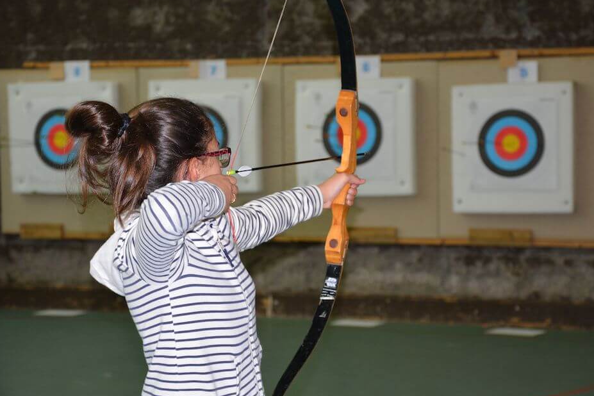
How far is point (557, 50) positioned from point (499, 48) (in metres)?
0.34

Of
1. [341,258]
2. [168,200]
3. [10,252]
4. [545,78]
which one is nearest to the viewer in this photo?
[168,200]

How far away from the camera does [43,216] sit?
7.94 m

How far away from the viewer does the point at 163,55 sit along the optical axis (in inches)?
303

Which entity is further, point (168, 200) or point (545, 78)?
point (545, 78)

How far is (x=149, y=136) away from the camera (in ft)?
7.55

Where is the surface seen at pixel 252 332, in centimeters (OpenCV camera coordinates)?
(-6, 19, 230)

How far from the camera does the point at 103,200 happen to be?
2369 millimetres

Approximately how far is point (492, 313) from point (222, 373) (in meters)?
4.85

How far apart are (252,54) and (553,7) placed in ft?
4.76

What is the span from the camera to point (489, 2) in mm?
6901

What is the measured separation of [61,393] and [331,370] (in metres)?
0.97

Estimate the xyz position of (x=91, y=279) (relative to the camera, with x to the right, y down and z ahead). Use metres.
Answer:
(-1.00, 0.40, 7.96)

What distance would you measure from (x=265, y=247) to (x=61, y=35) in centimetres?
149

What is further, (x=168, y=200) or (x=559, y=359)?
(x=559, y=359)

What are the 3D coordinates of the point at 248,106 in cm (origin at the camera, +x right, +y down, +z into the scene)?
(-22, -41, 737)

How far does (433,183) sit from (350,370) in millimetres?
1699

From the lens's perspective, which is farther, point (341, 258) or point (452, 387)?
point (452, 387)

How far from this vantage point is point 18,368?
579cm

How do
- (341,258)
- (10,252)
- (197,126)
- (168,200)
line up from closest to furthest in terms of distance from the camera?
(168,200), (197,126), (341,258), (10,252)

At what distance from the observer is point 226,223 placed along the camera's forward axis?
2335 millimetres

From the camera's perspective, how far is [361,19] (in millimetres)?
7194

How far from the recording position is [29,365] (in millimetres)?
5873
